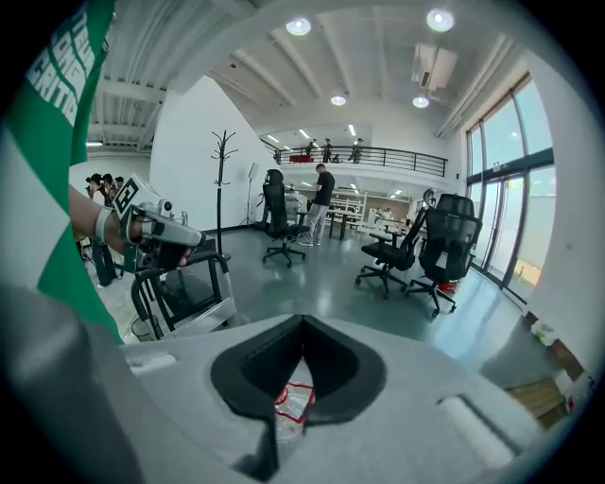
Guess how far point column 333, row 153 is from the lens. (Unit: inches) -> 232.0 inches
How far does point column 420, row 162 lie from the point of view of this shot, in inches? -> 170.6 inches
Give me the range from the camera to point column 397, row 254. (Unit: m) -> 1.419 metres
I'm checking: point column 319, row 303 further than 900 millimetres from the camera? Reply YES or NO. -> YES
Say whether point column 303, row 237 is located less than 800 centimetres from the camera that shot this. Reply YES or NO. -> YES
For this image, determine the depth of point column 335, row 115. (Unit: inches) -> 193.3 inches
